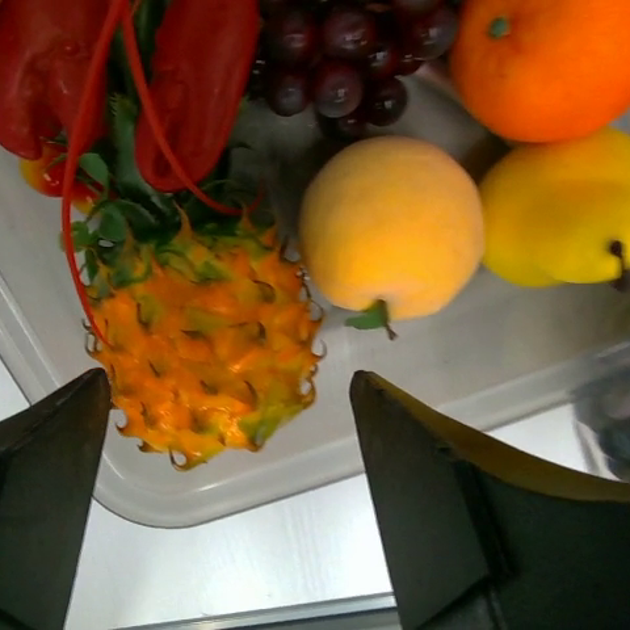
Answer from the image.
Looking from the camera, where would a wedge on the pineapple stop it from drifting sideways into the yellow fruit at (391, 229), right or left?

right

Panning which way, right or left, would be sensible if you want the pineapple centred in the shot?

left

